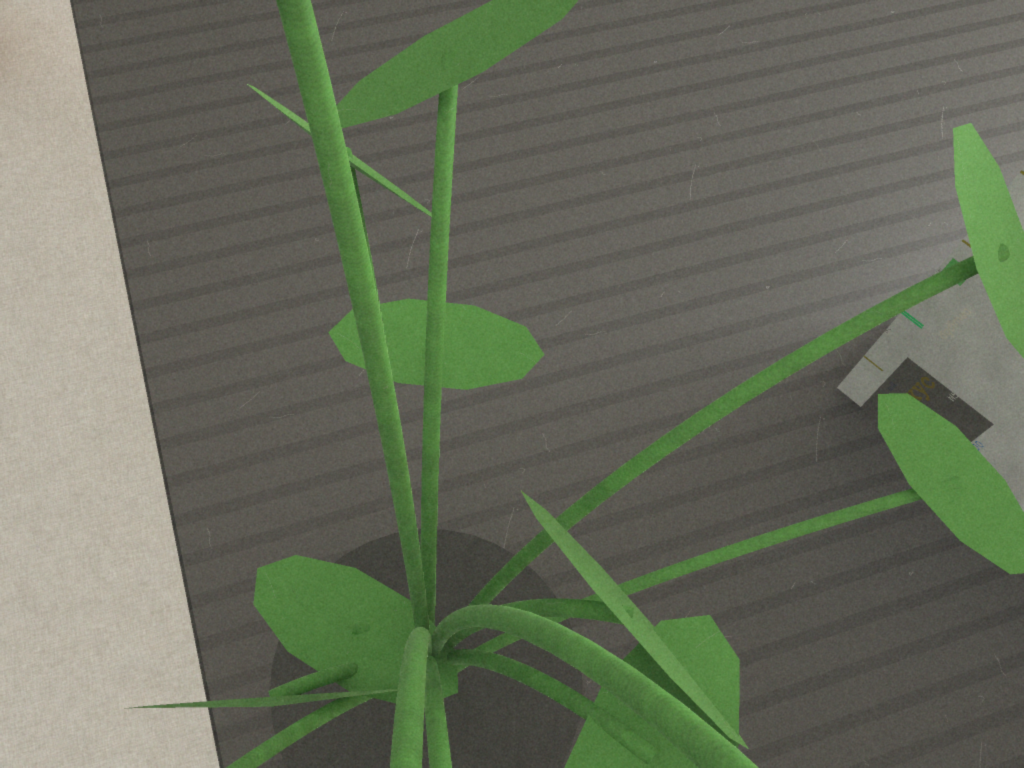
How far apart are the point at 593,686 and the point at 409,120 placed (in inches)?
12.80

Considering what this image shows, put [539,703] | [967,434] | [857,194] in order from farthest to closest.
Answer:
[857,194], [967,434], [539,703]

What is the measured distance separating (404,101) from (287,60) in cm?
40.4

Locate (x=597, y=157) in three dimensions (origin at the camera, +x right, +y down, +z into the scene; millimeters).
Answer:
(49, -129, 563)

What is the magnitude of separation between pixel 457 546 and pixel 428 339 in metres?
0.165

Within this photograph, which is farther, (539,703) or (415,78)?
(539,703)

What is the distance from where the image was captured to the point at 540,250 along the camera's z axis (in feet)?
1.749

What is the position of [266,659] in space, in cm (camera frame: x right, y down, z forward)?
(-10.7, 12.0, 43.3)

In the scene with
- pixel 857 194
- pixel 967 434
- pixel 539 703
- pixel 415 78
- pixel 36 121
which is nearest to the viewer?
pixel 415 78

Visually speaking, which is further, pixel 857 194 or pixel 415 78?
pixel 857 194

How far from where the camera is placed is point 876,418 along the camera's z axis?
0.501 metres

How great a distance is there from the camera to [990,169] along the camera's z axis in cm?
21.2

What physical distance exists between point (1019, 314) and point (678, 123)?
0.380 meters

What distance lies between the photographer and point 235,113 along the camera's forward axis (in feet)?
1.834

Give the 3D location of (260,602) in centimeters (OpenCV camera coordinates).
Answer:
(-7.2, 6.2, 28.2)

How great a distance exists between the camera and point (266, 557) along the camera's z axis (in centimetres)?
45.2

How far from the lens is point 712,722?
0.680ft

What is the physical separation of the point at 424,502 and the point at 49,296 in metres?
1.213

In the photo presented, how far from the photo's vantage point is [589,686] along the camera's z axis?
1.433 ft

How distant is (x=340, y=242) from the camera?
0.456 feet

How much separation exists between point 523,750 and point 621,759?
141mm

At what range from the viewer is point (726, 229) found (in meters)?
0.547
